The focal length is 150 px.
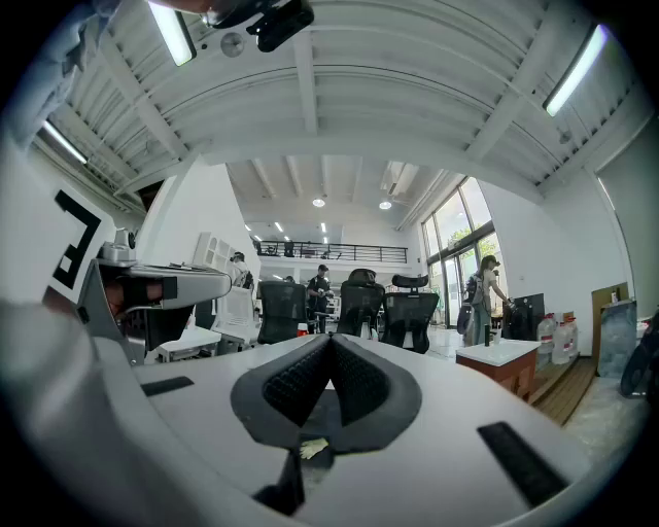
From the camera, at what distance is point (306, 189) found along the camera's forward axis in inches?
253.56

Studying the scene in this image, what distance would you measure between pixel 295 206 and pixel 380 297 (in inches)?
239.18

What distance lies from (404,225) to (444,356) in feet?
17.126

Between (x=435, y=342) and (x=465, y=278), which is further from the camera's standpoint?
(x=465, y=278)

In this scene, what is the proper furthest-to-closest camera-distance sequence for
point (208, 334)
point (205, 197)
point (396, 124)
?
point (205, 197) → point (396, 124) → point (208, 334)

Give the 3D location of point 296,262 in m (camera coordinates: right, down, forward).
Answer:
(-1.454, 0.167, 6.414)

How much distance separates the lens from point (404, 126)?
1244 millimetres

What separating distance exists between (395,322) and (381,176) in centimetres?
532.7

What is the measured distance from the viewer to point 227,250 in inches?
126.31

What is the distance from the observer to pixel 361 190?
5.970 meters

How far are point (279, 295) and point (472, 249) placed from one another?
482.0 centimetres

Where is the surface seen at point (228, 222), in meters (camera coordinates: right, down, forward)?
(-2.514, -0.888, 3.351)

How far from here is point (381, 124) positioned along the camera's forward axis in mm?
1273

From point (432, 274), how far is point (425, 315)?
15.752ft

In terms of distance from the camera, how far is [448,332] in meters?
3.670

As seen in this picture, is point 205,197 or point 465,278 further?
point 465,278

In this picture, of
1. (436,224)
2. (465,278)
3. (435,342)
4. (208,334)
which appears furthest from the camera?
(436,224)

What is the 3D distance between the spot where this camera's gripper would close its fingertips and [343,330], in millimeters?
1376

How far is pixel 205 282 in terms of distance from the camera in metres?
0.124

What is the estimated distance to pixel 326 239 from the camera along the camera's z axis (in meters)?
6.655

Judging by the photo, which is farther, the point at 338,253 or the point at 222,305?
the point at 338,253

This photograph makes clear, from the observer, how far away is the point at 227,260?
125.22 inches

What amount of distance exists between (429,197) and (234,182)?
302.15 inches

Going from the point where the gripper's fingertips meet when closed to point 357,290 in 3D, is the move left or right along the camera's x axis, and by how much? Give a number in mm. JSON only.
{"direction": "right", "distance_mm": 254}

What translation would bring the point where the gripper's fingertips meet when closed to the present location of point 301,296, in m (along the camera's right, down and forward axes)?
(-0.248, 0.276, 1.200)

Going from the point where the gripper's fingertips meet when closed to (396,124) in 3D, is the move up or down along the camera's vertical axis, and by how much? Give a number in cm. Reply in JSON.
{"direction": "up", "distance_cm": 146.4}

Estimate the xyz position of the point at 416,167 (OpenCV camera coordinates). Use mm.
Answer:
(2703, -2893, 4101)
